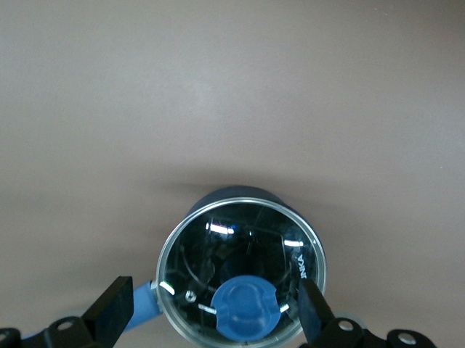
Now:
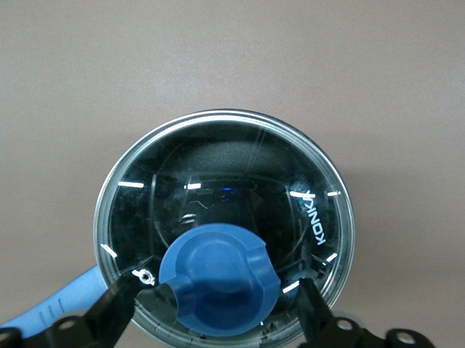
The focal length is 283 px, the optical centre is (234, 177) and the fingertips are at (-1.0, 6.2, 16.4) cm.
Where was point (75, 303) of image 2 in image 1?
[139, 314]
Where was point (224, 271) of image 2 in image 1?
[248, 302]
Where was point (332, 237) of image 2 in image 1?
[311, 274]
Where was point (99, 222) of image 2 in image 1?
[161, 267]
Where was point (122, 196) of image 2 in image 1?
[177, 247]
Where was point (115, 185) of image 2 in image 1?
[171, 244]
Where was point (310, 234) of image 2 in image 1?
[296, 273]
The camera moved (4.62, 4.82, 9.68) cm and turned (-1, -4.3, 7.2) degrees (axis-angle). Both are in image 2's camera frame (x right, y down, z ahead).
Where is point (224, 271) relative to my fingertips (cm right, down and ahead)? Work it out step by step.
Same point in image 1: (248, 302)
Lens distortion: small
With the camera's turn undone = (248, 302) rotated by (1, 4.3, -7.2) degrees = (284, 293)
Disparity in x = 284 - 224 = 60 px
Pixels from centre = 284 - 234 = 50 px
Depth = (focal length × move right - pixels from centre × move ahead) / disparity = (283 × 4.62 - 50 × 9.68) / 60 = (1307.46 - 484) / 60 = 823.46 / 60 = 13.7 cm
Right of the camera = (x - centre x) × depth / focal length = (224 - 234) × 13.7 / 283 = -0.5 cm
Down from the camera = (y - centre y) × depth / focal length = (271 - 177) × 13.7 / 283 = 4.6 cm
Offset = (right, down, depth) - fingertips = (-0.5, 4.6, 13.7) - (-1.0, 6.2, 16.4) = (0.5, -1.6, -2.7) cm
Between the fingers? maybe
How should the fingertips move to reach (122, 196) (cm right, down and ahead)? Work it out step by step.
Same point in image 1: (177, 247)
Lens distortion: small
With the camera's turn undone = (177, 247) rotated by (1, 4.3, -7.2) degrees = (208, 246)
Disparity in x = 208 - 122 = 86 px
Pixels from centre = 208 - 234 = -26 px
Depth = (focal length × move right - pixels from centre × move ahead) / disparity = (283 × 4.62 - (-26) × 9.68) / 86 = (1307.46 - (-251.68)) / 86 = 1559.14 / 86 = 18.1 cm
Right of the camera = (x - centre x) × depth / focal length = (122 - 234) × 18.1 / 283 = -7.2 cm
Down from the camera = (y - centre y) × depth / focal length = (196 - 177) × 18.1 / 283 = 1.2 cm
Offset = (right, down, depth) - fingertips = (-7.2, 1.2, 18.1) - (-1.0, 6.2, 16.4) = (-6.2, -5.0, 1.7) cm
Between the fingers? no
